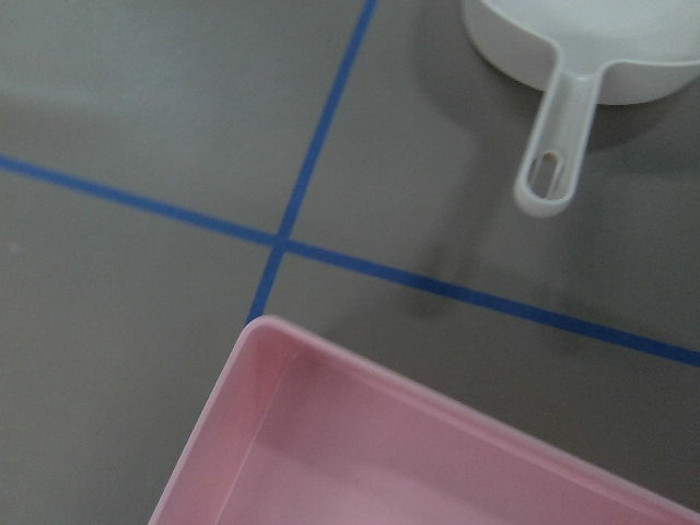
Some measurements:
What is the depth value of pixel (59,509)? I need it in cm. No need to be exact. Approx. 35 cm
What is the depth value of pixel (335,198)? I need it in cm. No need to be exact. Approx. 39 cm
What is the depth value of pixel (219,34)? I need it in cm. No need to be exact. Approx. 43 cm
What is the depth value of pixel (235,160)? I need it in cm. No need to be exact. Approx. 40 cm
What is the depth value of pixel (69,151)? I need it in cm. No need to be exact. Approx. 41 cm
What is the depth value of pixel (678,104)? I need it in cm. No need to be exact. Approx. 39 cm
